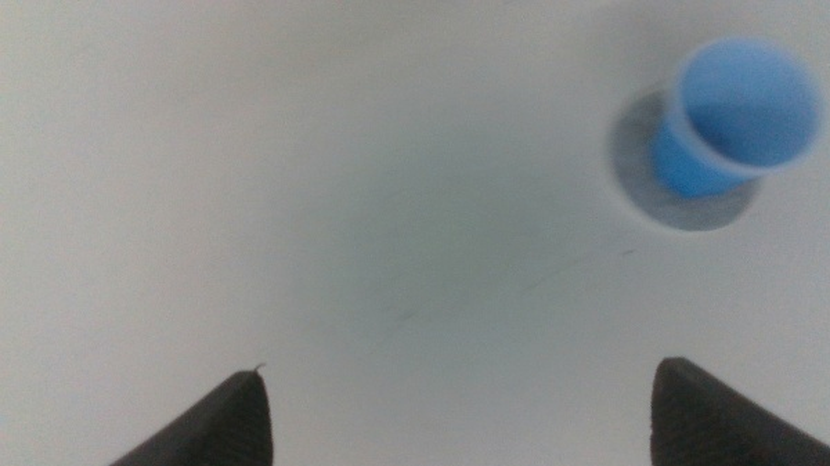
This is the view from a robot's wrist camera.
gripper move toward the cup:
16cm right; 1cm up; 24cm forward.
